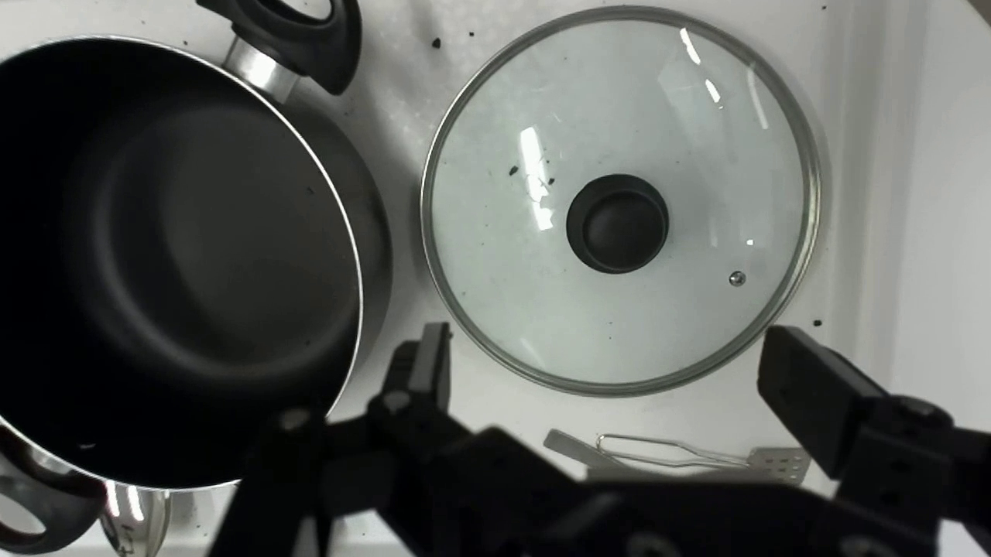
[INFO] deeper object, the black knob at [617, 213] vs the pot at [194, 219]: the pot
